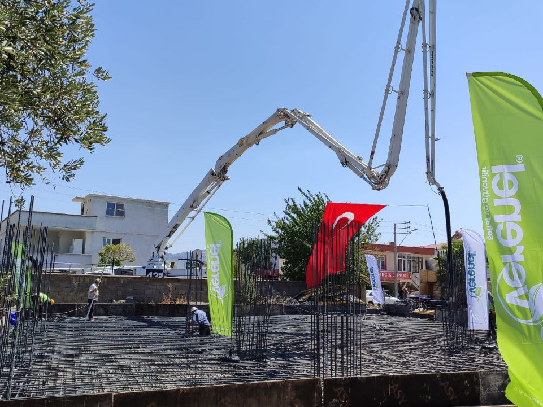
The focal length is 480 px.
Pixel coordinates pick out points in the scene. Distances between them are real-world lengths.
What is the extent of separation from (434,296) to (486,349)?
33.6 m

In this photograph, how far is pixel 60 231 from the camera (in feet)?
118

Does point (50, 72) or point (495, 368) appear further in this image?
point (495, 368)

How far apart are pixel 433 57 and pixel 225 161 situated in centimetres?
913

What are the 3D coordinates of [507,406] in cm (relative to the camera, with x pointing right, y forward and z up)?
(297, 586, -255)

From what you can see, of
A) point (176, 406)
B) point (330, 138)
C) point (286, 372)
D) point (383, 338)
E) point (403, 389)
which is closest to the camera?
point (176, 406)

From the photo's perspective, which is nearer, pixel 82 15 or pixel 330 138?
pixel 82 15

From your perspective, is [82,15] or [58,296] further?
[58,296]

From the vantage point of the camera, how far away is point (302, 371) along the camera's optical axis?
7.52 m

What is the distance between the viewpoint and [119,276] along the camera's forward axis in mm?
20698

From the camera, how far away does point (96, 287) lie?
15.7 meters

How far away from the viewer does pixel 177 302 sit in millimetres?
20890

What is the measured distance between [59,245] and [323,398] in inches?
1366

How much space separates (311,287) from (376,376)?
25.2 ft

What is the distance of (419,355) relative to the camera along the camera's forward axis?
30.4 feet

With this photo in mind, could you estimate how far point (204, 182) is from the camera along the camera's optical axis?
64.3 feet

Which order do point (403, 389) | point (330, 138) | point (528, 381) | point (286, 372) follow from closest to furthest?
point (528, 381) < point (403, 389) < point (286, 372) < point (330, 138)

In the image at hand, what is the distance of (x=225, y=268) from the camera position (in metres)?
9.21

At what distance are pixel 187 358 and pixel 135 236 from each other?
32.0 m

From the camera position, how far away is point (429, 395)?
6.05 metres

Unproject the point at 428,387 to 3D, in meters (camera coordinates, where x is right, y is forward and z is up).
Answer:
(2.02, 6.07, -2.38)

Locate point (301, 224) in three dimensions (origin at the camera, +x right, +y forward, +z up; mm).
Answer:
(1887, 29786, -1345)

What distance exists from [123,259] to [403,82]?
27.3m
